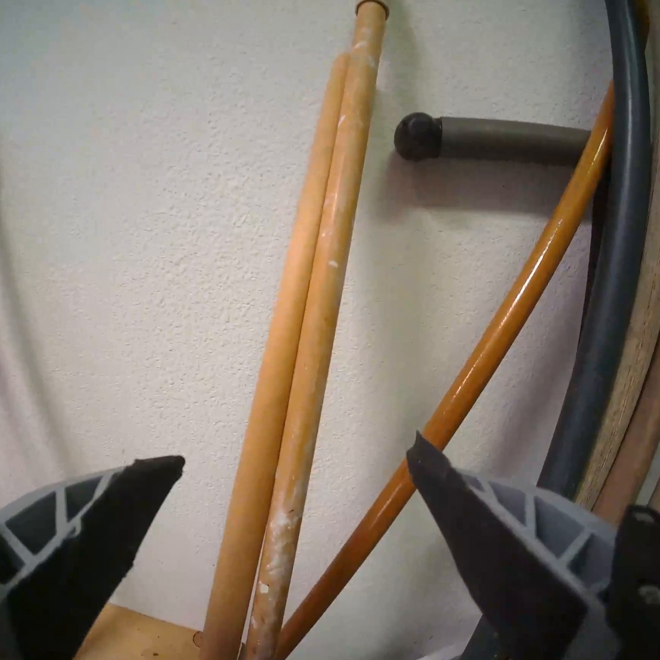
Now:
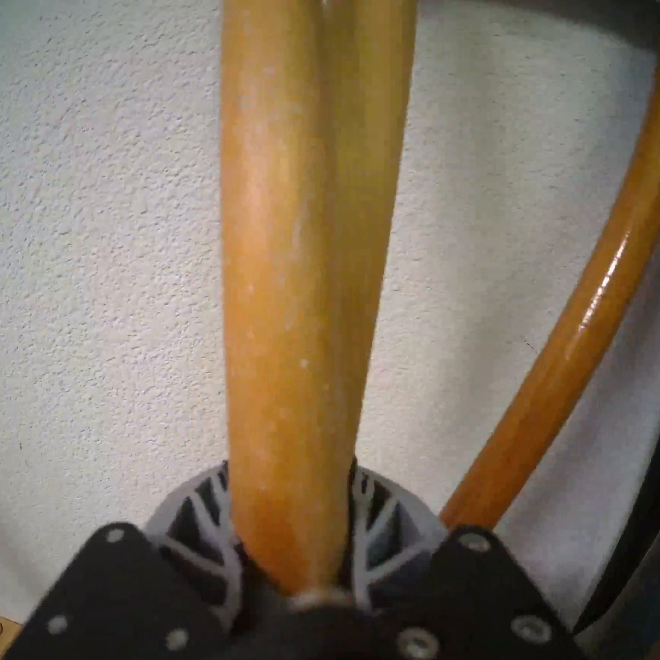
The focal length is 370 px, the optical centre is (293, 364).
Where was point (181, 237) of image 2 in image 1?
[247, 338]
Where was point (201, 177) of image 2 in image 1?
[262, 307]
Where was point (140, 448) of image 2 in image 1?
[205, 459]
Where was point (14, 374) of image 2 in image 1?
[129, 404]
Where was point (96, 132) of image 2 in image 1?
[202, 273]
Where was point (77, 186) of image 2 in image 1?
[188, 302]
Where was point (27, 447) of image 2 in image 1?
[127, 452]
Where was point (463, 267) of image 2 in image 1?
[409, 368]
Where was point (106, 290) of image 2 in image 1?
[199, 362]
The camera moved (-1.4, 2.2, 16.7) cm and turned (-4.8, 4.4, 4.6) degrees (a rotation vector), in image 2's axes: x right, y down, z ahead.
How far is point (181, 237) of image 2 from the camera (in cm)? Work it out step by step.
Same point in image 1: (247, 338)
Lens distortion: small
With the camera's turn undone = (247, 338) rotated by (4.8, -4.4, -4.6) degrees = (214, 311)
Parallax in y = 311 - 237 = 74 px
Pixels from centre = 311 - 364 = -53 px
Depth = (focal length * move down - pixels from centre * move ahead) / parallax = (370 * 2.2 - (-53) * 16.7) / 74 = (814 - (-885.1)) / 74 = 1699.1 / 74 = 23.0 cm
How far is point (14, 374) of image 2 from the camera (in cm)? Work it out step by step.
Same point in image 1: (129, 404)
Lens distortion: too large to triangulate
Estimated depth ≈ 27.1 cm
